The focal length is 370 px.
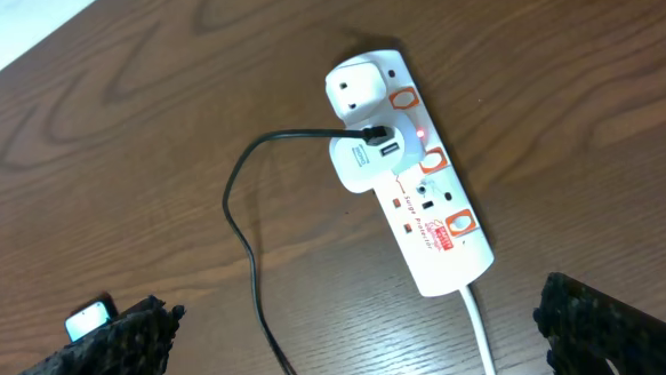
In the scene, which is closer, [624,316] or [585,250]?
[624,316]

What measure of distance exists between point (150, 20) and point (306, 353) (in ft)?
1.256

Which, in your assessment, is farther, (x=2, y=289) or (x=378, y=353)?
(x=2, y=289)

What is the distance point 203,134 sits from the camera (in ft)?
1.258

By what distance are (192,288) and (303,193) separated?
166mm

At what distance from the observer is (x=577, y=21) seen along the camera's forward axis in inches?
11.07

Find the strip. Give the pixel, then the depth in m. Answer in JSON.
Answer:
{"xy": [435, 225], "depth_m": 0.295}

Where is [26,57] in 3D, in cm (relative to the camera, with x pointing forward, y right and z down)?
(45.2, -37.3, -15.8)

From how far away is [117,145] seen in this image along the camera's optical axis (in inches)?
16.47

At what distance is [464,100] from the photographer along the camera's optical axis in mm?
307

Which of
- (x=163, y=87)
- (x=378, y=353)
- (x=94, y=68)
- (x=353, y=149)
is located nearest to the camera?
(x=353, y=149)

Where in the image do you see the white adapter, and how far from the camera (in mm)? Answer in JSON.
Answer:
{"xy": [363, 165], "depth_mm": 276}

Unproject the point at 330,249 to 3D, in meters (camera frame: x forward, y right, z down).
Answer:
(0.349, -0.002, 0.058)

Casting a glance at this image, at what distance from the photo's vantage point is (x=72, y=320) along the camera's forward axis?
1.459ft

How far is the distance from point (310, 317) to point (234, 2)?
31.7 centimetres

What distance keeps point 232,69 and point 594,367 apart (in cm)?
36.5

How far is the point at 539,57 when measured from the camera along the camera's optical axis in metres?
0.290

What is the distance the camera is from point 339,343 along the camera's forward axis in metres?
0.353

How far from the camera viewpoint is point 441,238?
29.4 cm
